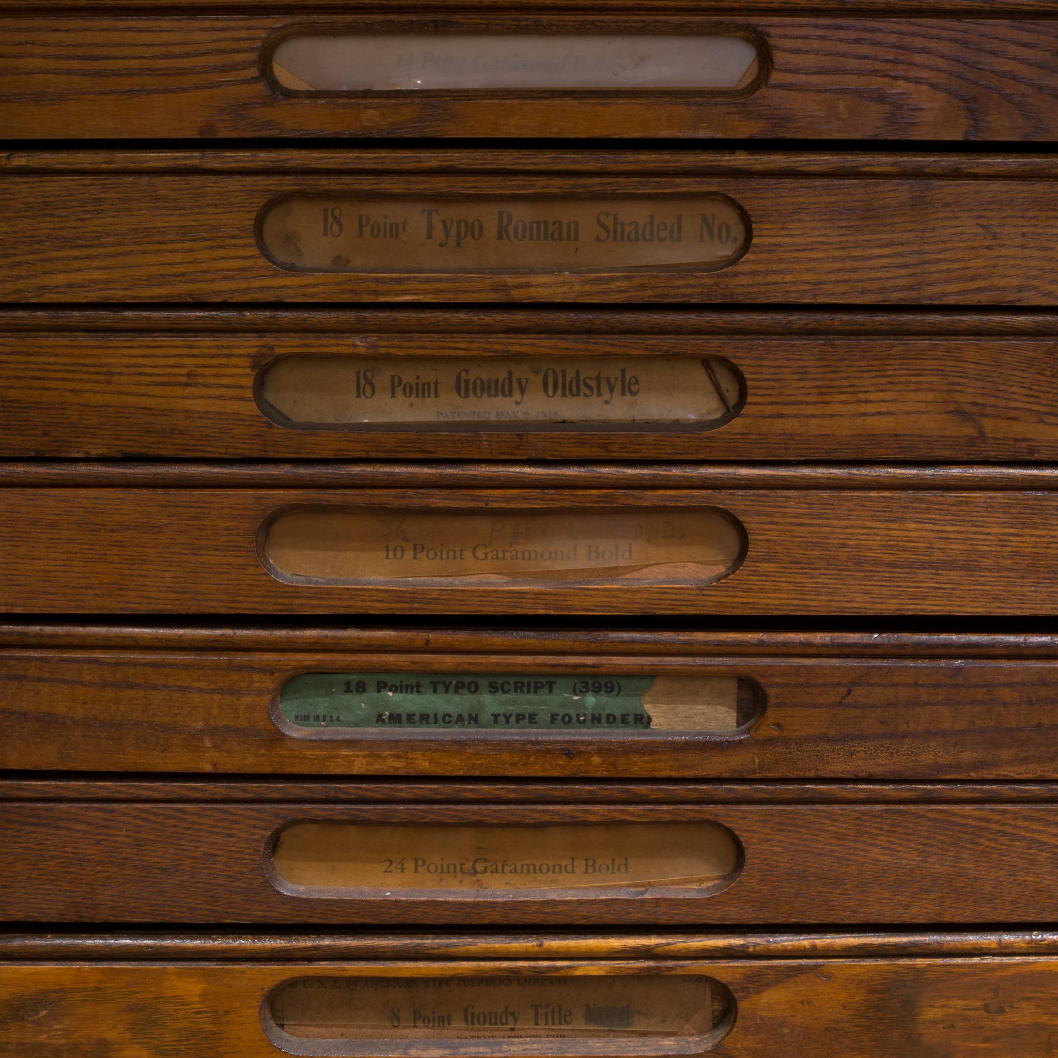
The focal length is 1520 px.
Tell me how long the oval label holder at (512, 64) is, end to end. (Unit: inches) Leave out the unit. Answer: 5.0
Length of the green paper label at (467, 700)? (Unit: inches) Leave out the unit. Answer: 3.9
